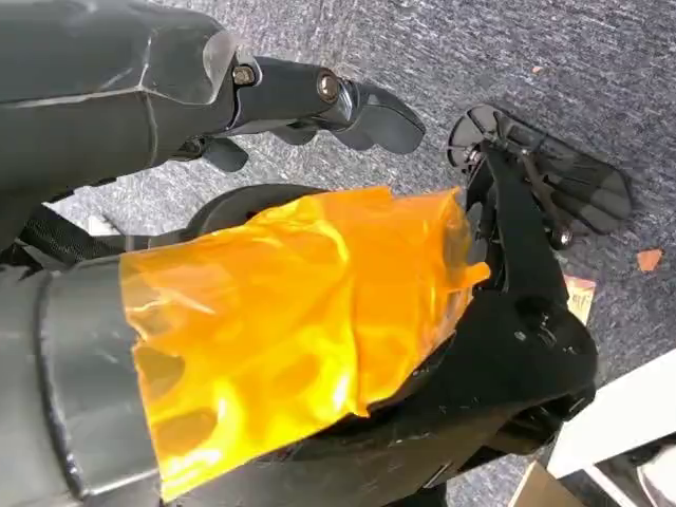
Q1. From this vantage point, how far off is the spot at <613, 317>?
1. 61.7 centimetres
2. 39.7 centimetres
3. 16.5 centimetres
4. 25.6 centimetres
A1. 1.

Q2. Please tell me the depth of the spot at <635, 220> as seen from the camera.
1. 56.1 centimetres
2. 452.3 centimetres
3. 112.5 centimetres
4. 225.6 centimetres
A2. 1.

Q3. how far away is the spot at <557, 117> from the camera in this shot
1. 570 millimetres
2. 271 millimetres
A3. 1.

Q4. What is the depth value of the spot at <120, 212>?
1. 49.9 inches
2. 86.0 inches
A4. 1.

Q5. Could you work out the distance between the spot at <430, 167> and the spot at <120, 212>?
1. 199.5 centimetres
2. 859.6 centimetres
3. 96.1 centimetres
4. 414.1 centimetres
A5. 3.

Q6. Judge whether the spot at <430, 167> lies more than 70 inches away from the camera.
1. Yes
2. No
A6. 2.

